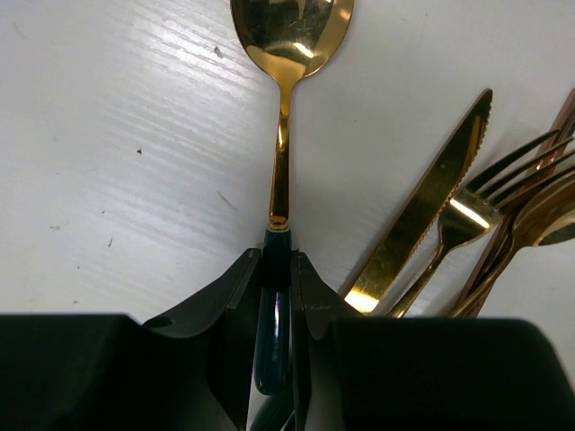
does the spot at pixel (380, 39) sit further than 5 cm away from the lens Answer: Yes
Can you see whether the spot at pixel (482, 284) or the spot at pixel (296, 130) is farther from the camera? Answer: The spot at pixel (482, 284)
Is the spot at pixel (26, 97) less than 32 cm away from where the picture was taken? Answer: Yes
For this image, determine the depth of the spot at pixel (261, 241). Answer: ~15.2 cm
